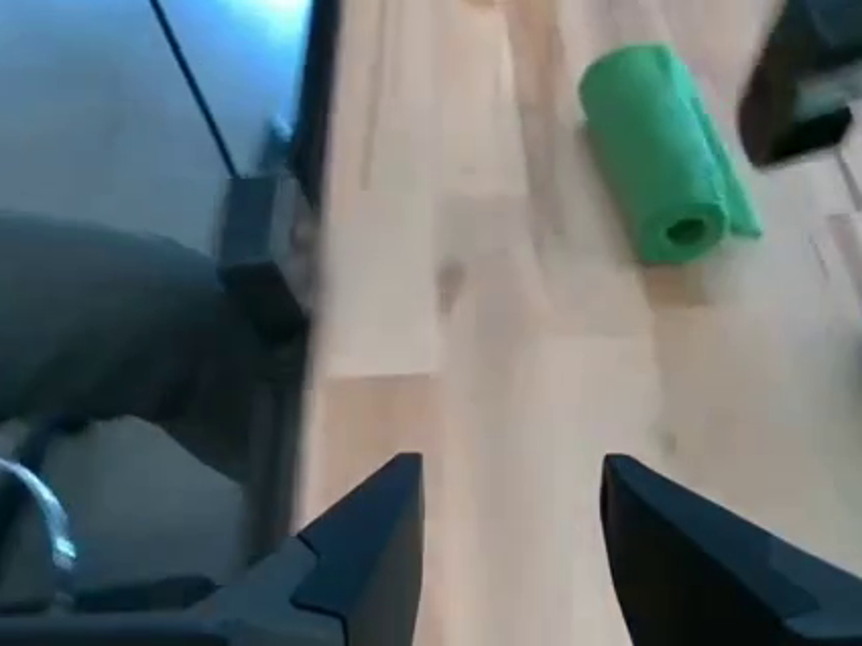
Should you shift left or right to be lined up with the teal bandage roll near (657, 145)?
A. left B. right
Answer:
B.
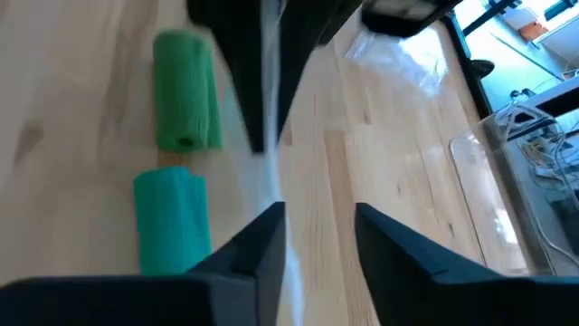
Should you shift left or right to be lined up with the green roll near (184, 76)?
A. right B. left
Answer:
B.
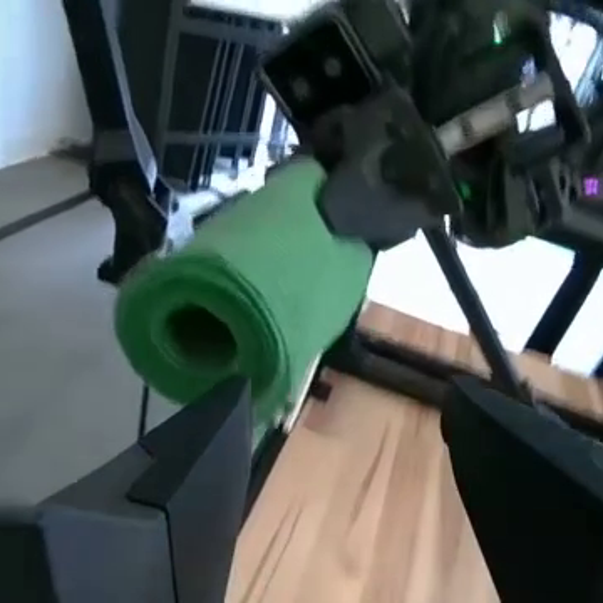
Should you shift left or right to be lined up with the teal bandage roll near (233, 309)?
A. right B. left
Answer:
B.
